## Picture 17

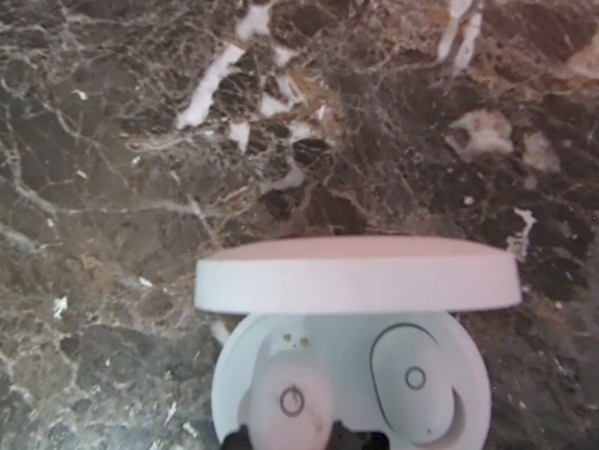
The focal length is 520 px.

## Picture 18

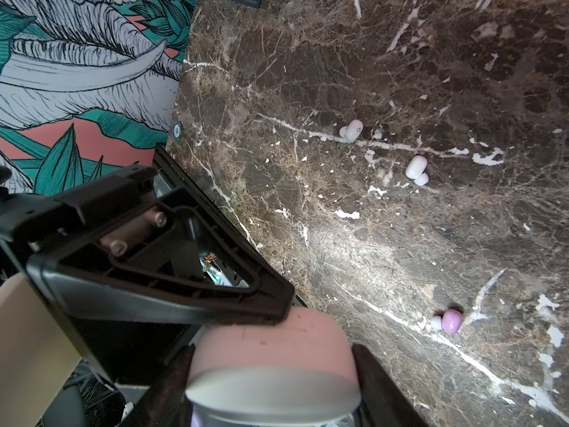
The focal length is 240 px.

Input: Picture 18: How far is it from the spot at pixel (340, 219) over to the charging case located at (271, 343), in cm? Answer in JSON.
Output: {"estimate_cm": 25.1}
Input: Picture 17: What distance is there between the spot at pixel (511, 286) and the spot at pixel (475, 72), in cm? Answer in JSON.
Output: {"estimate_cm": 6.8}
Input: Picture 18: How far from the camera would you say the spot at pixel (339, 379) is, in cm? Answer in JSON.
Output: {"estimate_cm": 7.2}
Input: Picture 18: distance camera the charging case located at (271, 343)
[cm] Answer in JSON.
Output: {"estimate_cm": 7.3}
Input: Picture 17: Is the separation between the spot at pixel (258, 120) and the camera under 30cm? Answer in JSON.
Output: {"estimate": true}
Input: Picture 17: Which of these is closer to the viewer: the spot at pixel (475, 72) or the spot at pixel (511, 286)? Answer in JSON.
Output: {"estimate": "spot at pixel (511, 286)"}
